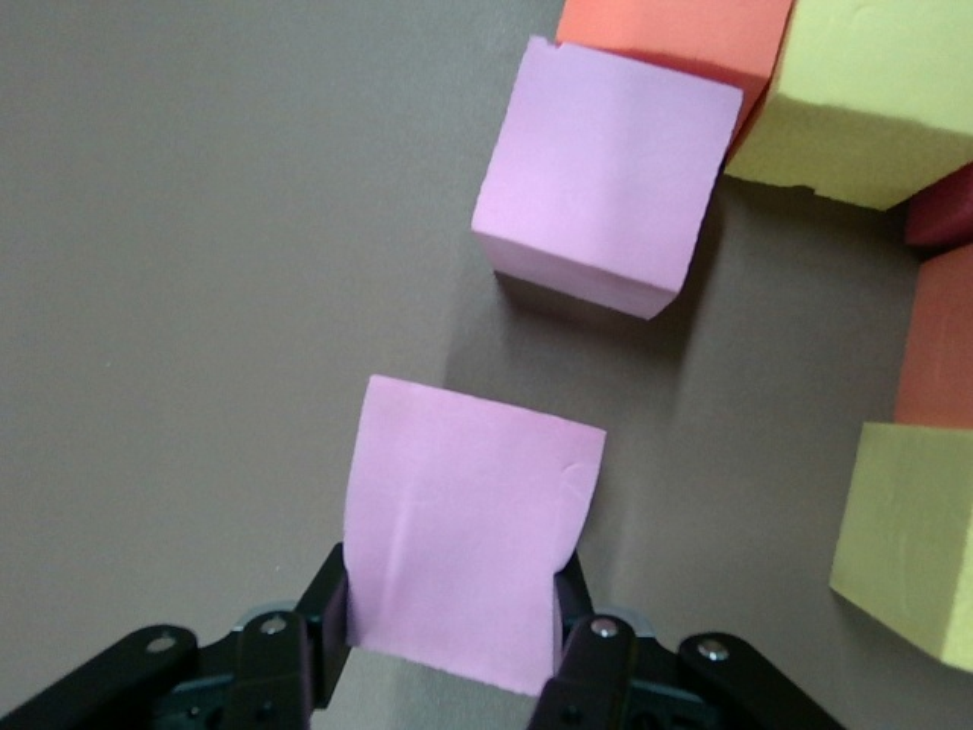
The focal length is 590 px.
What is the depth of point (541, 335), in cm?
22.3
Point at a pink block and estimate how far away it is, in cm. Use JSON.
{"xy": [472, 490], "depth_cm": 14.2}
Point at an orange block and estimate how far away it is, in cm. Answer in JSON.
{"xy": [937, 368], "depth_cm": 18.4}
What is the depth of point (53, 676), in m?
0.247
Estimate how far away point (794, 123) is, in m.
0.170
